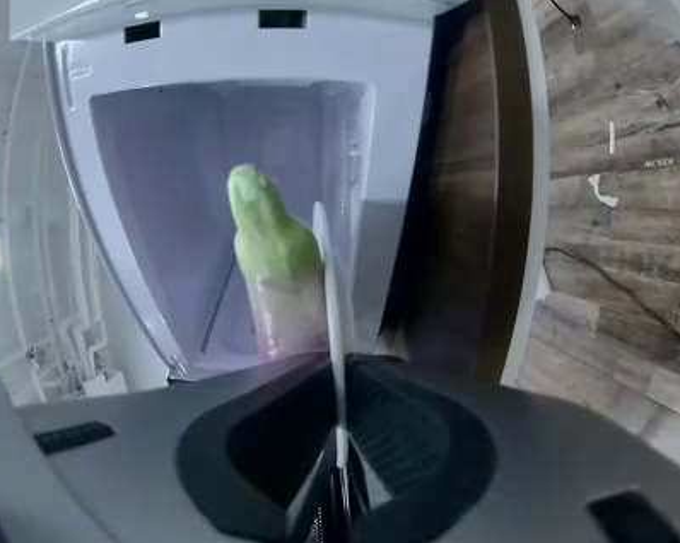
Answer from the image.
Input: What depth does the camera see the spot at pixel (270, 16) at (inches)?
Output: 3
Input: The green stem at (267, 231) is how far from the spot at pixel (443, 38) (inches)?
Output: 6
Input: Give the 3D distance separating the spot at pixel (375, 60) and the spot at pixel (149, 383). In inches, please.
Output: 137
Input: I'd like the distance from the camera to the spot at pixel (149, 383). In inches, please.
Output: 97
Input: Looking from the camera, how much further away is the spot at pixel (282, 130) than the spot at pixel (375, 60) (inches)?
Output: 10
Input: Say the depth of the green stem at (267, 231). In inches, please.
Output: 4
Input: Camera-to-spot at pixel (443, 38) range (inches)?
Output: 4
